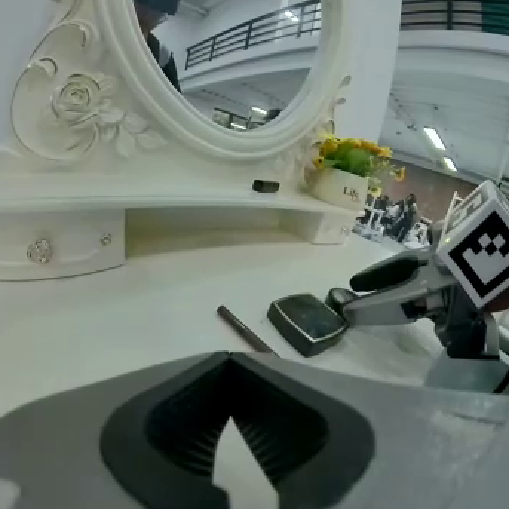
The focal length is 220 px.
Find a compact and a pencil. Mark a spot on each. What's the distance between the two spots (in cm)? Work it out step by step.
Compact: pixel (306, 322), depth ≈ 19.8 cm
Pencil: pixel (245, 328), depth ≈ 19.5 cm
Difference across the image ≈ 5.8 cm
Depth difference = 19.8 - 19.5 = 0.3 cm
Total distance = √(difference across the image² + depth difference²) = √(5.8² + 0.3²) = 5.8 cm
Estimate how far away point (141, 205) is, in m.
0.223
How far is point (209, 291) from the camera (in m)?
0.250
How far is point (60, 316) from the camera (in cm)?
16.5
